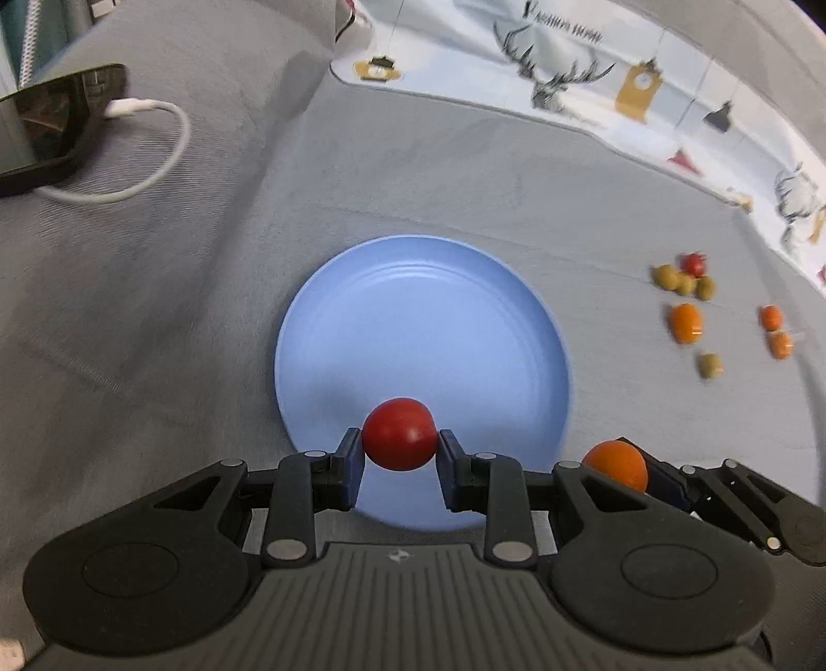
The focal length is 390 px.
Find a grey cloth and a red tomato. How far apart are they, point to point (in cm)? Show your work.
Grey cloth: at (142, 313), depth ~ 15.6 cm
Red tomato: at (400, 438), depth ~ 13.3 cm
Offset across the image ~ 13.6 cm
Depth offset = 15.6 - 13.3 = 2.3 cm
Total distance = sqrt(offset across the image**2 + depth offset**2) = sqrt(13.6**2 + 2.3**2) = 13.8 cm
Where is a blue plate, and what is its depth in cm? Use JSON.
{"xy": [423, 318], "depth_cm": 26.1}
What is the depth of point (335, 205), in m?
0.292
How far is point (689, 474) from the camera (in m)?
0.136
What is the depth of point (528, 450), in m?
0.237
